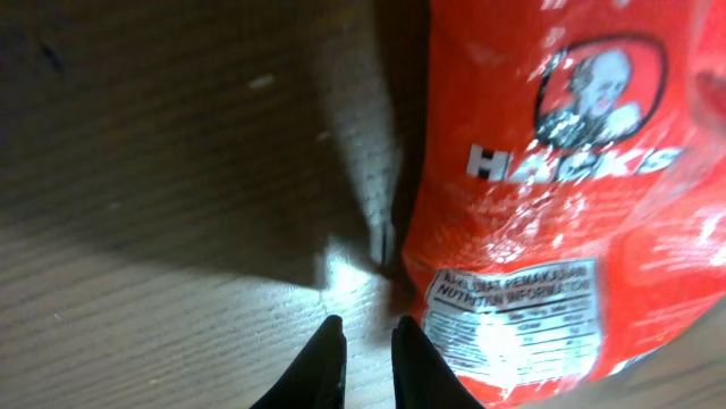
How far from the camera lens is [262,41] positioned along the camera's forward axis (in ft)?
0.248

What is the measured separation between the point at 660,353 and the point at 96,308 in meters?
0.217

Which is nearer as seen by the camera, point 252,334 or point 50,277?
point 50,277

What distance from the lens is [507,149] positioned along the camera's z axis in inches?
2.66

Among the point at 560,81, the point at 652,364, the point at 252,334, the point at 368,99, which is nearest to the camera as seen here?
the point at 560,81

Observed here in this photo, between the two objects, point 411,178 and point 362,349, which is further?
point 362,349

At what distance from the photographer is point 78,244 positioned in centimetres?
8.6

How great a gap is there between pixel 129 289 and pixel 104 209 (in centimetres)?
2.3

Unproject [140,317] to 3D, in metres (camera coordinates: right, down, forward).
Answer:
(-0.061, 0.030, 0.099)

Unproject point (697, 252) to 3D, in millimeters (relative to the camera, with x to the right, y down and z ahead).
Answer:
(87, 12, 95)

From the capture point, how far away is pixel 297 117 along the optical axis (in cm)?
8.4

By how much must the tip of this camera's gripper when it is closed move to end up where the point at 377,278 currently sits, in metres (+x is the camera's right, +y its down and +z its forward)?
(0.004, -0.012, 0.015)

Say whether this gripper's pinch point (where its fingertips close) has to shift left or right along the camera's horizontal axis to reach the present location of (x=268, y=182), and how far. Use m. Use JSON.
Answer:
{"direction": "left", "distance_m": 0.023}

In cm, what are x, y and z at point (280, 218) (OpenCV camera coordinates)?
(-2.2, 0.3, 9.5)

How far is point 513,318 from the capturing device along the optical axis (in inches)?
3.54

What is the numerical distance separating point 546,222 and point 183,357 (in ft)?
0.345

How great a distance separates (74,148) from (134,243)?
0.025m

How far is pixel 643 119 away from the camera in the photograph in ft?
0.224

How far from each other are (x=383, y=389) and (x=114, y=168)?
11.1cm

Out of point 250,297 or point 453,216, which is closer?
point 453,216

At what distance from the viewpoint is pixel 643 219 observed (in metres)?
0.088

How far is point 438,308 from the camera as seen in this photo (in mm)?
91

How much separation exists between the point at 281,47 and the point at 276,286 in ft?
0.205

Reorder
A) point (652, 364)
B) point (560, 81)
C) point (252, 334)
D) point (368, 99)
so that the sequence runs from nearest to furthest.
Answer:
point (560, 81) → point (368, 99) → point (252, 334) → point (652, 364)

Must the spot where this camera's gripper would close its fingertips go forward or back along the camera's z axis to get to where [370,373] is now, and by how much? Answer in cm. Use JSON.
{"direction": "forward", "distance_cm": 3.3}

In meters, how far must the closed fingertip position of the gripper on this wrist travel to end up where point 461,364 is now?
0.027

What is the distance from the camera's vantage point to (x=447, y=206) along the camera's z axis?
0.080m
